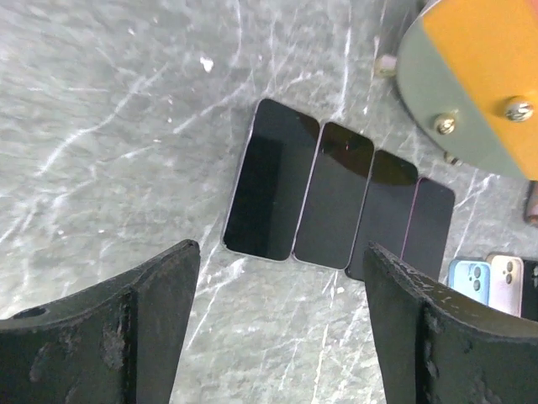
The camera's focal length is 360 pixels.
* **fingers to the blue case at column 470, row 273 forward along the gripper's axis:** 160 millimeters
